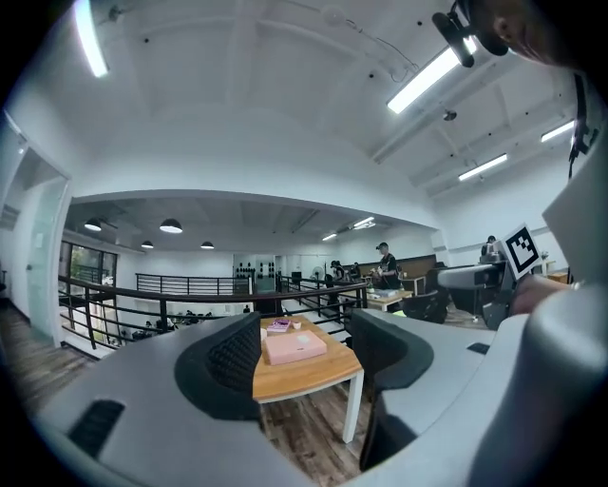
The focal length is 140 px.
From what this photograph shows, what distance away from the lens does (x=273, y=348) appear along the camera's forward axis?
0.66m

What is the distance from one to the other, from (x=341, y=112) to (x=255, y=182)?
1.88m

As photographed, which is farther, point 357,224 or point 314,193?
point 357,224

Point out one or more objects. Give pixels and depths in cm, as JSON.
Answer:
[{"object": "book", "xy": [278, 326], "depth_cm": 105.8}, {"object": "pink box", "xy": [294, 349], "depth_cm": 65.7}]

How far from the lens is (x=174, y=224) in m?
2.44

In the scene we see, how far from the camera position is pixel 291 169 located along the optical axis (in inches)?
73.03

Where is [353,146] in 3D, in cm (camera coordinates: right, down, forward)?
(99.4, -194.7, 253.8)

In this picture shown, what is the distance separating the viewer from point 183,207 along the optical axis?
4.12m

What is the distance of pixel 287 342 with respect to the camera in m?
0.73

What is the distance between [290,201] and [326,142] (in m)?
1.42

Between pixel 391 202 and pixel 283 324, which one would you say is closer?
pixel 283 324

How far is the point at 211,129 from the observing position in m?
1.52

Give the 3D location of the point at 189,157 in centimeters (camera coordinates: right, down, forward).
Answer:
(-145.9, -106.0, 136.8)

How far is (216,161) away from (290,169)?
975 millimetres

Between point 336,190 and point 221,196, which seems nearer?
point 221,196

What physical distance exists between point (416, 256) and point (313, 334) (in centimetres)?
511.6

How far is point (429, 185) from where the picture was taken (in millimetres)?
3245

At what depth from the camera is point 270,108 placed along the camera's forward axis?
1826 millimetres
